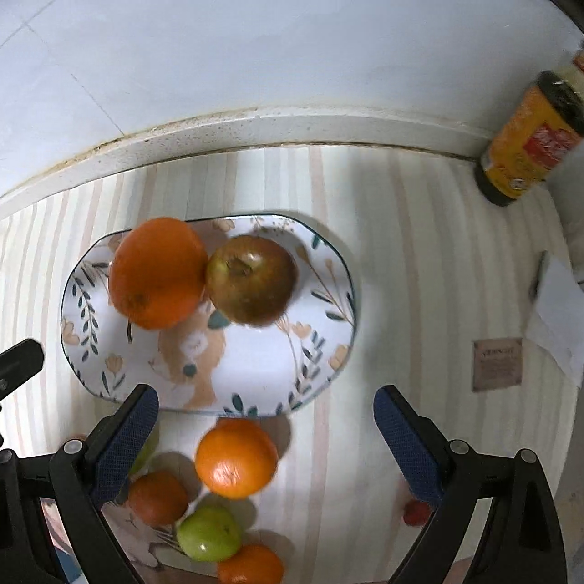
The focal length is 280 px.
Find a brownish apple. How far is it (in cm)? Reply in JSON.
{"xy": [250, 272], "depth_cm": 17.7}
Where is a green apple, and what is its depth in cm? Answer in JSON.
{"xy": [210, 535], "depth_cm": 17.4}
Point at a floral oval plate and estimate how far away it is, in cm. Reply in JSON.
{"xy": [207, 364], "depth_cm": 22.9}
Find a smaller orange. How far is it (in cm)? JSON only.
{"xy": [156, 498], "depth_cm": 18.5}
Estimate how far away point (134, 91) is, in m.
0.176
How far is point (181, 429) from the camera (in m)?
0.232
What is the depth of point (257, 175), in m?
0.254
